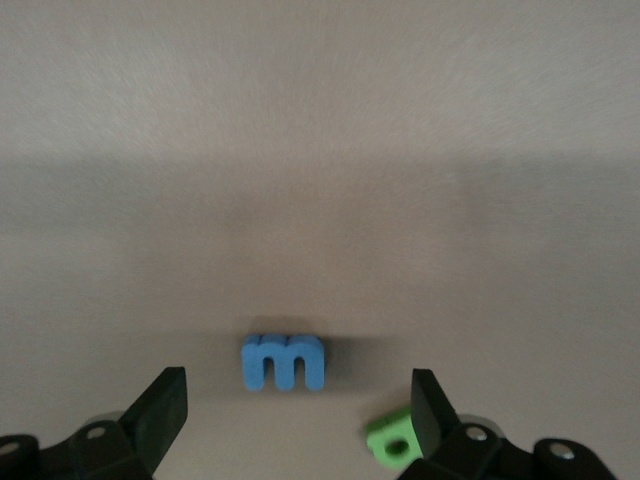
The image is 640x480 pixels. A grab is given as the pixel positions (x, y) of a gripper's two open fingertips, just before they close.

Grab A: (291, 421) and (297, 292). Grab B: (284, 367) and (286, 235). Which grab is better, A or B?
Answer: A

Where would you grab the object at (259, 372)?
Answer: [[283, 313], [286, 403]]

